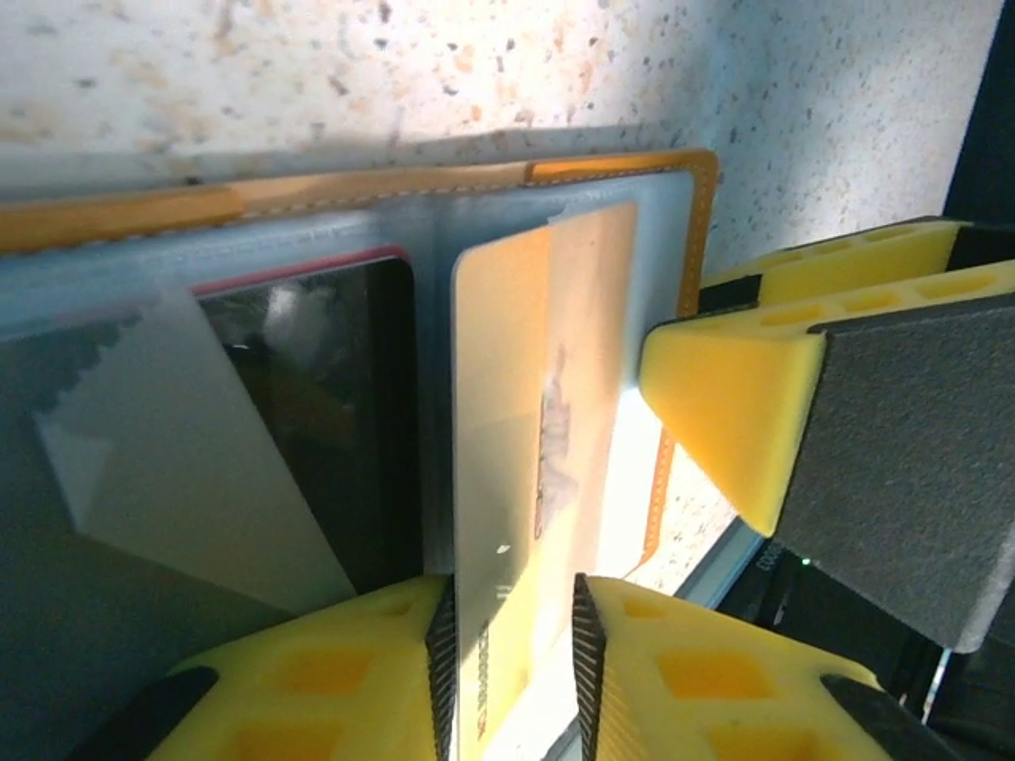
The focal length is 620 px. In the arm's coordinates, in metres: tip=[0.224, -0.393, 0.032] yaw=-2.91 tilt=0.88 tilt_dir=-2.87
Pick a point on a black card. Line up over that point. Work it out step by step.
Black card: pixel (341, 413)
Going straight down, the gripper lands at: (472, 578)
Gap right in the image: about -0.014 m
Gap up in the image: about 0.034 m
Image right, in the arm's axes = (cos(yaw), sin(yaw)) = (cos(-2.91), sin(-2.91)) = (-0.973, -0.230)
Image up, in the arm's axes = (-sin(yaw), cos(yaw)) = (0.230, -0.973)
Move = gap right * image right + gap up * image up = -0.014 * (-0.973, -0.230) + 0.034 * (0.230, -0.973) = (0.021, -0.030) m
Goal = tip + move = (0.224, -0.393) + (0.021, -0.030) = (0.245, -0.423) m
Length of the move = sqrt(0.021^2 + (-0.030)^2) = 0.037 m
Lined up before moving (within 0.02 m)? 0.037 >= 0.02, so no
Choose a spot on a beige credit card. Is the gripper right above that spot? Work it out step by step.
Beige credit card: pixel (540, 478)
Going straight down, the gripper lands at: (472, 578)
Gap right in the image: about 0.019 m
Gap up in the image: about 0.010 m
Image right, in the arm's axes = (cos(yaw), sin(yaw)) = (cos(-2.91), sin(-2.91)) = (-0.973, -0.230)
Image up, in the arm's axes = (-sin(yaw), cos(yaw)) = (0.230, -0.973)
Move = gap right * image right + gap up * image up = 0.019 * (-0.973, -0.230) + 0.010 * (0.230, -0.973) = (-0.016, -0.014) m
Goal = tip + move = (0.224, -0.393) + (-0.016, -0.014) = (0.208, -0.407) m
Length of the move = sqrt((-0.016)^2 + (-0.014)^2) = 0.021 m
Lined up (within 0.02 m)? 0.021 >= 0.02, so no
